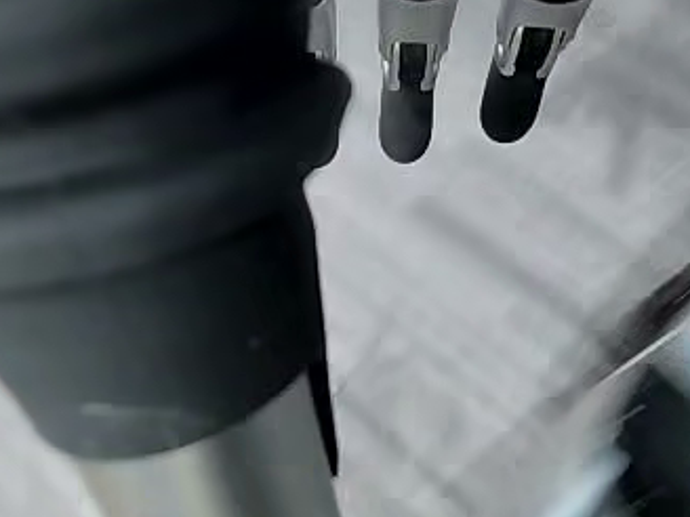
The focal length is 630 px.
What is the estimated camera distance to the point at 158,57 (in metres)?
0.054

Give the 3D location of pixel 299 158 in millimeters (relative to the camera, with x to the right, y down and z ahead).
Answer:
(-5, -11, 68)

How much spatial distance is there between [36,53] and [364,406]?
58.9 centimetres

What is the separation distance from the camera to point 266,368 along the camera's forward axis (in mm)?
71

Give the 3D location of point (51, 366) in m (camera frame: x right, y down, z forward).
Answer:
(-0.031, 0.011, 0.067)

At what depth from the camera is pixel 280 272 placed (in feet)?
0.231

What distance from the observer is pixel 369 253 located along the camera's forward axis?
62.1 cm

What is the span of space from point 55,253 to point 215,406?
0.023 meters

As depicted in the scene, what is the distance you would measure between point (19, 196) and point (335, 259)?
22.60 inches

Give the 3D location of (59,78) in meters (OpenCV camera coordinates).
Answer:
(-0.023, -0.015, 0.052)

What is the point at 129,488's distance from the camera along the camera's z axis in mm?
73

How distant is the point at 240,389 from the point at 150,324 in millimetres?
13

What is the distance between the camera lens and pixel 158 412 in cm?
6.9

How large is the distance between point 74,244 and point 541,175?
54.8cm

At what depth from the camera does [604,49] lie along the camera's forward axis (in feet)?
1.787

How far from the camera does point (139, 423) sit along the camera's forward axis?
69mm

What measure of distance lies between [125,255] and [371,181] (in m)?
0.568

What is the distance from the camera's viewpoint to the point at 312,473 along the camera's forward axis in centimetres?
8.3
